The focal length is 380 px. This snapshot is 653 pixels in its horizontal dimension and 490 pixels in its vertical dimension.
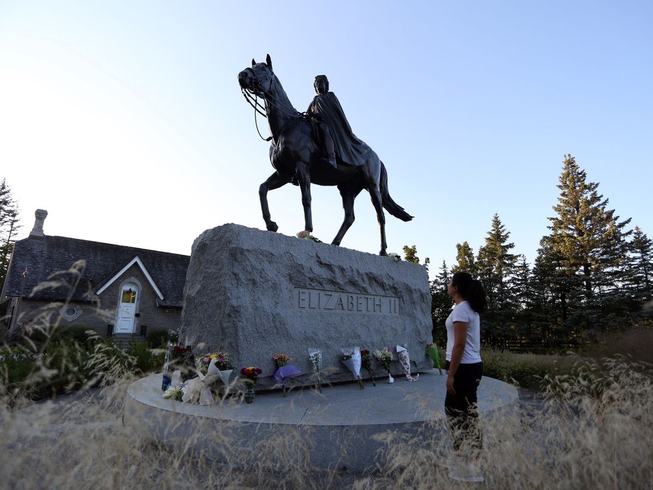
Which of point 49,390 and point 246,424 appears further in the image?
point 49,390

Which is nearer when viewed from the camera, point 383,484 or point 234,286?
point 383,484

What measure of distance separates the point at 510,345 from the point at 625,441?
82.6ft

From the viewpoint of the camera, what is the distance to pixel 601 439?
2.26 meters

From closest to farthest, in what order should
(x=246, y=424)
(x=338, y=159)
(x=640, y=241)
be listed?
(x=246, y=424) < (x=338, y=159) < (x=640, y=241)

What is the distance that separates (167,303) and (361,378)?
15510 millimetres

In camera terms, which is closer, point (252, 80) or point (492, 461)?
point (492, 461)

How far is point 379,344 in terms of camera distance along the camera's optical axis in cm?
593

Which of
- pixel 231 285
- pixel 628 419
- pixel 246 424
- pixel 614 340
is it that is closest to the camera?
pixel 628 419

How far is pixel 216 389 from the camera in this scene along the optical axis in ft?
14.0

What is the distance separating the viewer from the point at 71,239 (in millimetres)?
19606

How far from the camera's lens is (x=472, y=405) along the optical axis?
2.82m

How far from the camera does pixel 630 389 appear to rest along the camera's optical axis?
287 centimetres

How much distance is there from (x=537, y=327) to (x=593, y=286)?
404cm

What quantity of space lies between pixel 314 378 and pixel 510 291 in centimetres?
2409

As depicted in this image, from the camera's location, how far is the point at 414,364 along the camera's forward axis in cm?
644

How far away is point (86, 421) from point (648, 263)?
26746 millimetres

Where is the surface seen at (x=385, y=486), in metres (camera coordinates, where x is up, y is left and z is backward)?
(-1.81, -0.44, -2.82)

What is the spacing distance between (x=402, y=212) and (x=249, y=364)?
14.5ft

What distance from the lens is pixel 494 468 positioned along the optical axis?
219 centimetres

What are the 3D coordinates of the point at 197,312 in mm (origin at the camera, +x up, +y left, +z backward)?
(-870, 1665, -4982)

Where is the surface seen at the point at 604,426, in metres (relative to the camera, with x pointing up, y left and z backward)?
(-1.12, -1.72, -2.27)

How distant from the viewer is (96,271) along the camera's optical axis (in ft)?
61.6
